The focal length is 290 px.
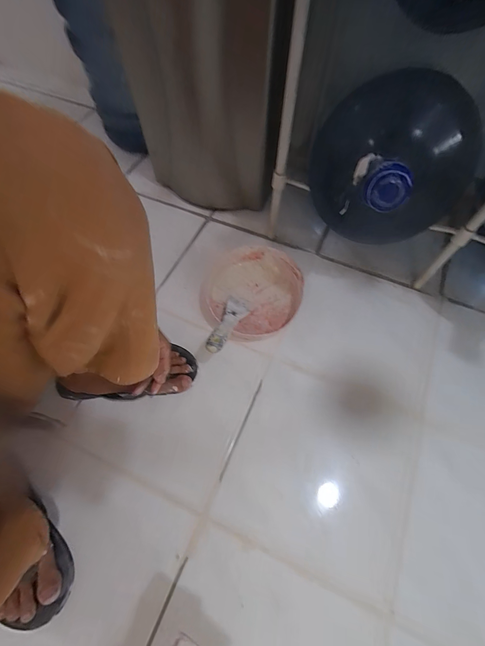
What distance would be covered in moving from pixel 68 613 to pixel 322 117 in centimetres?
95.0

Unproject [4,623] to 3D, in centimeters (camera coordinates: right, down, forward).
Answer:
(-32.1, 40.7, 39.2)

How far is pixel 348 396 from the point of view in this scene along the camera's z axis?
1.827ft

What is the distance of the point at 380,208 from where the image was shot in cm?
39.3

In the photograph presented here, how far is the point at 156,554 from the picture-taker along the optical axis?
447 mm

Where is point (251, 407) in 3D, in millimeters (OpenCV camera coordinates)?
(17, 161, 557)

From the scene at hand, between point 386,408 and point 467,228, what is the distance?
14.07 inches

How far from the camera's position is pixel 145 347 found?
0.357 metres

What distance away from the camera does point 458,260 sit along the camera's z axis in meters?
0.696

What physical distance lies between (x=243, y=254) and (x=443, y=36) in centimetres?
52.6

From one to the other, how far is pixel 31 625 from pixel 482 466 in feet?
2.360

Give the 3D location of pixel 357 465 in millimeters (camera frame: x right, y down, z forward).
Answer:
(200, 249, 506)

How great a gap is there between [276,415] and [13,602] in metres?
0.450

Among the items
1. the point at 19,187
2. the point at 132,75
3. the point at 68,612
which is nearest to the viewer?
the point at 19,187

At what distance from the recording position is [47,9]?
863 millimetres

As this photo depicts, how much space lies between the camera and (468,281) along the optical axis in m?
0.704

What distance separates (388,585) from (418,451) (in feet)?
0.668

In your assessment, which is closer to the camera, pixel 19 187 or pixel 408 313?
pixel 19 187

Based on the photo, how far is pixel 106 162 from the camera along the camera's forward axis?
19.3 centimetres

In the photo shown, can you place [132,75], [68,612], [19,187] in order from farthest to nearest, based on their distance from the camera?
1. [132,75]
2. [68,612]
3. [19,187]

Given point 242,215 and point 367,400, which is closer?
point 367,400

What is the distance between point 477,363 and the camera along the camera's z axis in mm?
589

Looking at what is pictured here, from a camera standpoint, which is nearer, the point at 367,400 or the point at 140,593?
the point at 140,593
